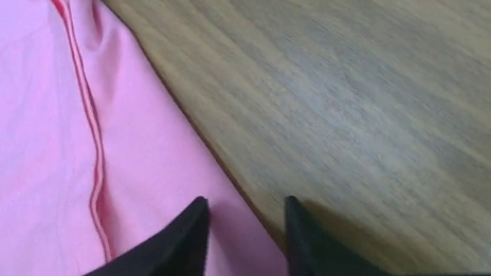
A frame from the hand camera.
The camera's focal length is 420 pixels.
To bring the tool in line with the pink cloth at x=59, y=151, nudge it left.
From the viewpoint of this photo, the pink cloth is 196 millimeters away.
